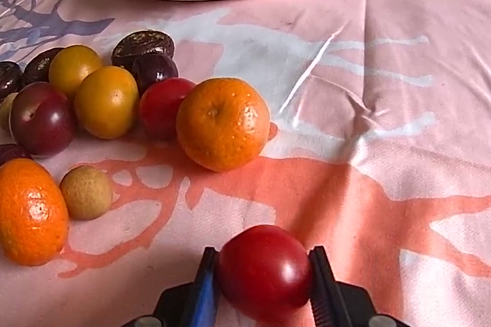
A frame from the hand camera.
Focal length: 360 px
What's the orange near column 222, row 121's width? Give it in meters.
0.04 meters
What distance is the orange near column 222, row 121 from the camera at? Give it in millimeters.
142 millimeters
